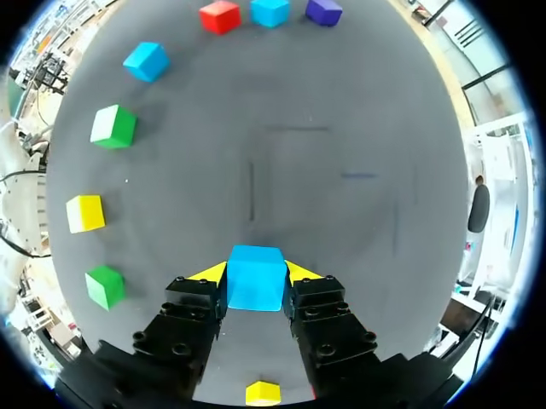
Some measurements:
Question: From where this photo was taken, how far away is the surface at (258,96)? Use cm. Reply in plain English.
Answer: From the viewpoint of this photo, the surface at (258,96) is 12.6 centimeters away.

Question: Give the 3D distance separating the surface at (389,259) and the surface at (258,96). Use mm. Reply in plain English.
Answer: A straight line from the surface at (389,259) to the surface at (258,96) would be 182 millimeters long.

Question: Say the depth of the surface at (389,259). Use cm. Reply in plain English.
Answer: Along the camera's viewing axis, the surface at (389,259) is 12.9 centimeters out.

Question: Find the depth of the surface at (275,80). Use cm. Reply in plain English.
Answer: The surface at (275,80) appears at a camera distance of 12.6 centimeters.

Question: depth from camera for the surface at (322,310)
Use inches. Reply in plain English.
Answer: The surface at (322,310) is at a depth of 2.4 inches.

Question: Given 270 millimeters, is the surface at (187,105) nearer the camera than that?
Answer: Yes

